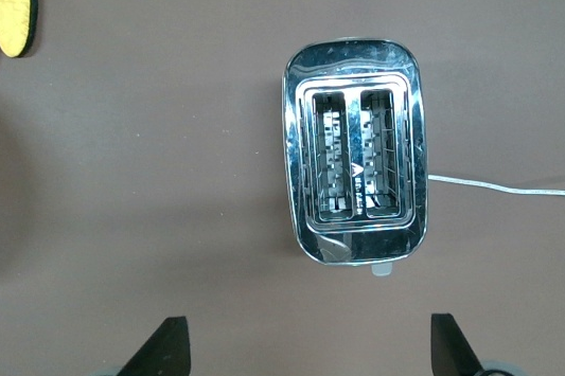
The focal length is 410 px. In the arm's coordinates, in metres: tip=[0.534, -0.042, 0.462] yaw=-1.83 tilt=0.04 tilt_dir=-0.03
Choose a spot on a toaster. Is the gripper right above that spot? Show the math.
Toaster: at (355, 164)
Spot straight below the gripper: (328, 202)
Gap right in the picture ≈ 0.031 m
Gap up in the picture ≈ 0.046 m
Picture right, in the arm's axes = (cos(yaw), sin(yaw)) = (cos(-1.83), sin(-1.83)) = (-0.256, -0.967)
Picture up, in the arm's axes = (-sin(yaw), cos(yaw)) = (0.967, -0.256)
Move = gap right × picture right + gap up × picture up = 0.031 × (-0.256, -0.967) + 0.046 × (0.967, -0.256) = (0.037, -0.042) m
New position = tip + move = (0.534, -0.042) + (0.037, -0.042) = (0.571, -0.084) m
Distance to move = √(0.037² + (-0.042)²) = 0.056 m
Lined up (within 0.02 m)? 0.056 ≥ 0.02, so no
